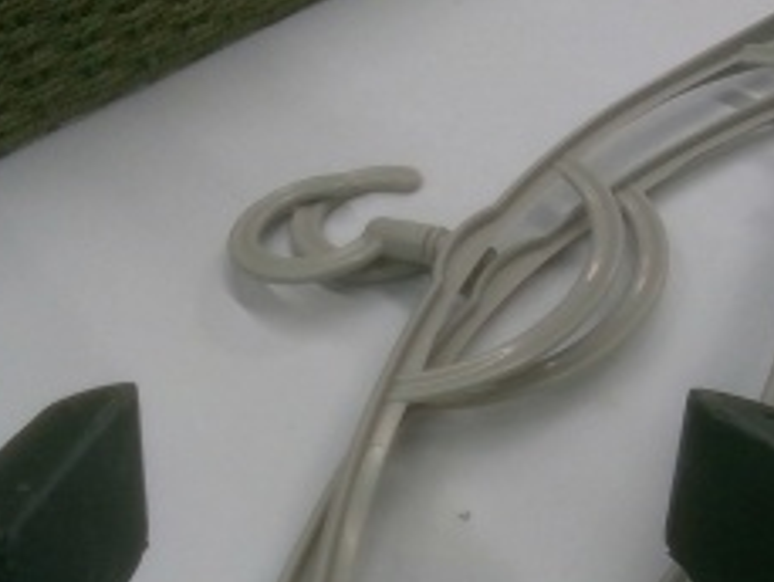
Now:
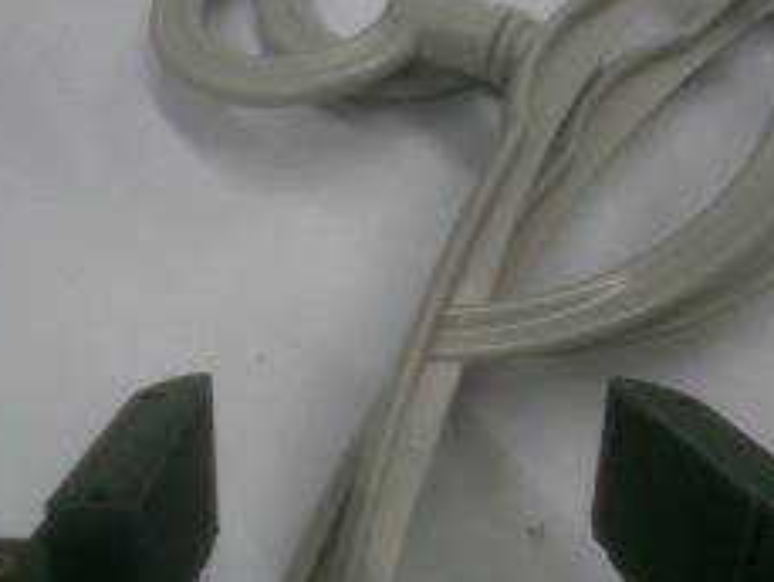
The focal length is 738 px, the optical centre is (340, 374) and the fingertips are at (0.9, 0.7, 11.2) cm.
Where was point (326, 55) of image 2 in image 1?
[330, 255]
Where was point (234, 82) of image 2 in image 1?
[275, 271]
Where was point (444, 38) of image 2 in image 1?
[398, 242]
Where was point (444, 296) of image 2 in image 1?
[395, 366]
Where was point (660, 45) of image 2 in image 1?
[528, 242]
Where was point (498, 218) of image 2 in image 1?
[428, 326]
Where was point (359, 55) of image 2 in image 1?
[350, 254]
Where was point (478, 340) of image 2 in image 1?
[418, 389]
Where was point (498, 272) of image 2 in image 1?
[429, 357]
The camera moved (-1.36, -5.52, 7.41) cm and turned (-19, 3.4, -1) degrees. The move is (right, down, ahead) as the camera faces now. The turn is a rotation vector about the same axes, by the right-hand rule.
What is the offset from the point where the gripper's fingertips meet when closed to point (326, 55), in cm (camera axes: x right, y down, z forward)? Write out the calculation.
Same point in image 1: (330, 255)
Lens distortion: small
Without the rotation = (330, 255) rotated by (19, -3.4, 1) degrees = (287, -22)
Parallax in y = -22 − 55 = -77 px
Pixels from centre = -22 − 374 = -396 px
Depth = (focal length × move down − pixels from centre × move ahead) / parallax = (738 × (-5.52) − (-396) × 7.41) / (-77) = (-4073.76 − (-2934.36)) / (-77) = -1139.4 / (-77) = 14.8 cm
Right of the camera = (x − centre x) × depth / focal length = (326 − 340) × 14.8 / 738 = -0.3 cm
Down from the camera = (y − centre y) × depth / focal length = (55 − 374) × 14.8 / 738 = -6.4 cm
From the fingertips = (right, down, depth) − fingertips = (-0.3, -6.4, 14.8) − (0.9, 0.7, 11.2) = (-1.2, -7.1, 3.6) cm
Between the fingers? no
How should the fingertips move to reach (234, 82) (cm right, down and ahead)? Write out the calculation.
Same point in image 1: (275, 271)
Lens distortion: small
Without the rotation = (275, 271) rotated by (19, -3.4, 1) degrees = (225, -5)
Parallax in y = -5 − 82 = -87 px
Pixels from centre = -5 − 374 = -379 px
Depth = (focal length × move down − pixels from centre × move ahead) / parallax = (738 × (-5.52) − (-379) × 7.41) / (-87) = (-4073.76 − (-2808.39)) / (-87) = -1265.37 / (-87) = 14.5 cm
Right of the camera = (x − centre x) × depth / focal length = (234 − 340) × 14.5 / 738 = -2.1 cm
Down from the camera = (y − centre y) × depth / focal length = (82 − 374) × 14.5 / 738 = -5.7 cm
From the fingertips = (right, down, depth) − fingertips = (-2.1, -5.7, 14.5) − (0.9, 0.7, 11.2) = (-3.0, -6.4, 3.3) cm
Between the fingers? no
